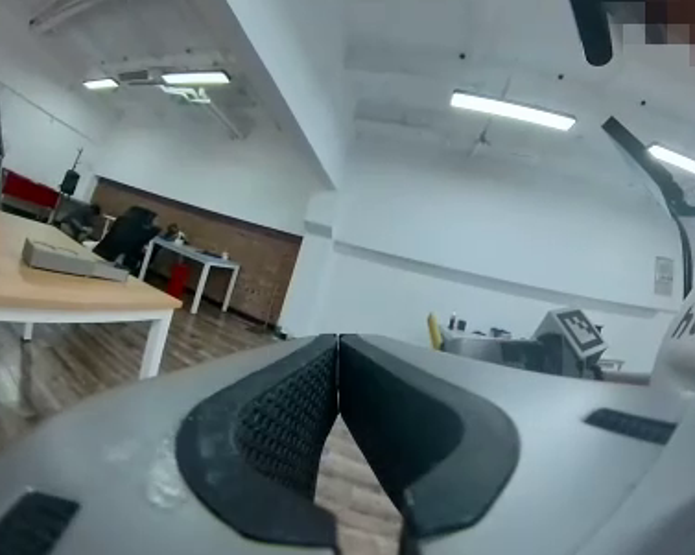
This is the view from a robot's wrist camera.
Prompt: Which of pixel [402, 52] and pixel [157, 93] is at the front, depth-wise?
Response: Should be pixel [402, 52].

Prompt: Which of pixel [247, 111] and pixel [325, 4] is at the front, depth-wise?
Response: Should be pixel [325, 4].

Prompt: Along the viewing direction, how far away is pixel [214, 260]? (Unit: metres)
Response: Maybe 3.18 m.

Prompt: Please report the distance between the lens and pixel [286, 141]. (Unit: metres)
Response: It's roughly 3.51 m from the lens.

